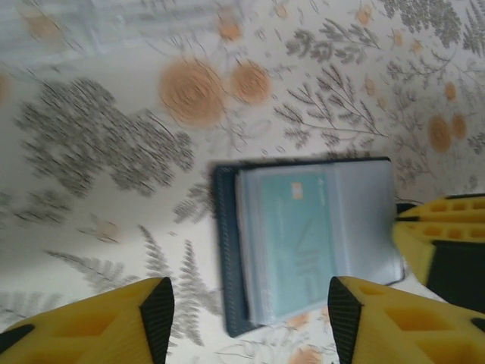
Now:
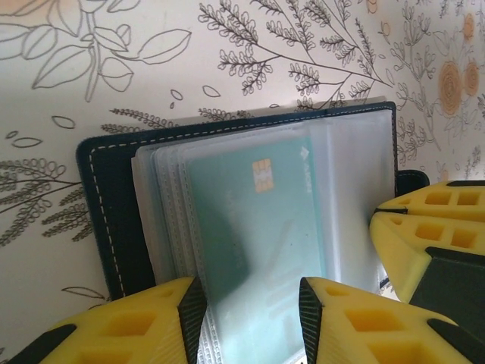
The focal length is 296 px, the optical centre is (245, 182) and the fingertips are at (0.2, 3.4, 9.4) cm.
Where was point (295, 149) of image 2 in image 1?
[315, 179]
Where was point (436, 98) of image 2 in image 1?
[428, 142]
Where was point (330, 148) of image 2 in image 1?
[337, 181]
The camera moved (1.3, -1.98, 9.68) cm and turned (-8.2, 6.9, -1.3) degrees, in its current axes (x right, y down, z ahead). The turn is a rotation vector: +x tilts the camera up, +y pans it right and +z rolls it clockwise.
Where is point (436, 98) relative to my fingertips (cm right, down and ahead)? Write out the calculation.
Same point in image 1: (428, 142)
Lens distortion: small
With the camera's turn undone = (428, 142) rotated by (8.2, -6.9, 1.3) degrees = (387, 105)
Shift in x = 387 - 436 = -49 px
Pixels from centre = 387 - 245 = 142 px
Depth = (focal length * move right - pixels from centre * move ahead) / shift = (296 * 1.3 - 142 * 9.68) / (-49) = (384.8 - 1374.56) / (-49) = -989.76 / (-49) = 20.2 cm
Right of the camera ~ 13.3 cm
Down from the camera ~ -5.7 cm
Offset = (right, down, depth) - fingertips = (13.3, -5.7, 20.2) - (0.2, 3.4, 9.4) = (13.1, -9.1, 10.8) cm
Is that point where the fingertips would close? no
